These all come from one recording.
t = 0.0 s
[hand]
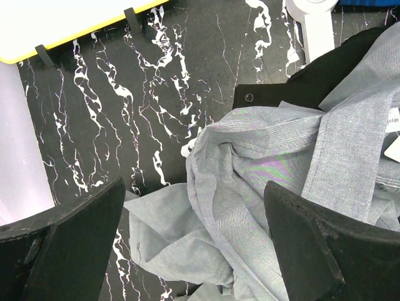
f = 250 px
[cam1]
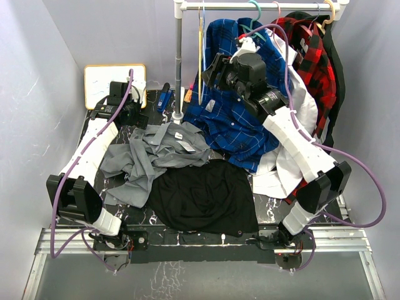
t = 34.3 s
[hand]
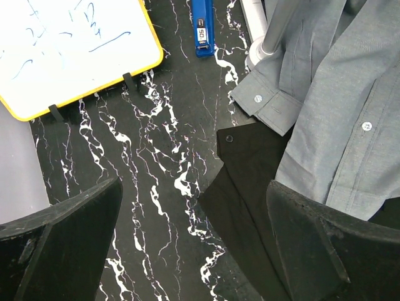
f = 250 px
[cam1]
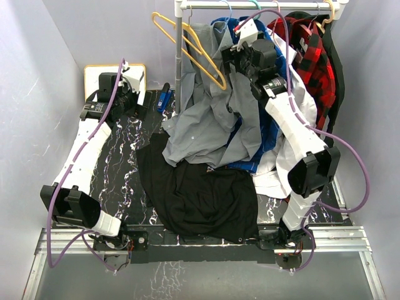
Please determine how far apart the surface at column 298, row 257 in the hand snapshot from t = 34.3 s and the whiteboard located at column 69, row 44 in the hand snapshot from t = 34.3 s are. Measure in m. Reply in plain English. Measured in 3D, the distance from the surface at column 298, row 257 in the hand snapshot from t = 34.3 s to the whiteboard located at column 69, row 44 in the hand snapshot from t = 34.3 s is 0.438 m.
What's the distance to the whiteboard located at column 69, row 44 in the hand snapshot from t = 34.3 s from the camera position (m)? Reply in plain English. From where the picture was taken, the whiteboard located at column 69, row 44 in the hand snapshot from t = 34.3 s is about 0.391 m away.
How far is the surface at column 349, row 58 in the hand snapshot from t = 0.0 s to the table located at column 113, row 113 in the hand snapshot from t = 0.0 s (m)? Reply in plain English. Measured in 3D, the distance from the surface at column 349, row 58 in the hand snapshot from t = 0.0 s to the table located at column 113, row 113 in the hand snapshot from t = 0.0 s is 0.322 m.
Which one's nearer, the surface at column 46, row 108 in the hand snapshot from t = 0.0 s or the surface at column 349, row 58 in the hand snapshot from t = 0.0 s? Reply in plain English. In the comparison between the surface at column 46, row 108 in the hand snapshot from t = 0.0 s and the surface at column 349, row 58 in the hand snapshot from t = 0.0 s, the closer to the camera is the surface at column 349, row 58 in the hand snapshot from t = 0.0 s.
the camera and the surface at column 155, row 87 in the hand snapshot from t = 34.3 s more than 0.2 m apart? yes
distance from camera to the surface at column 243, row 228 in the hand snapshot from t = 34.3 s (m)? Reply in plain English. The estimated depth of the surface at column 243, row 228 in the hand snapshot from t = 34.3 s from the camera is 0.387 m.
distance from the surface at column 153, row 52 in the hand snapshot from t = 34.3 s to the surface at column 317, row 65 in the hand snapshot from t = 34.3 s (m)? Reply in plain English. The distance from the surface at column 153, row 52 in the hand snapshot from t = 34.3 s to the surface at column 317, row 65 in the hand snapshot from t = 34.3 s is 0.250 m.
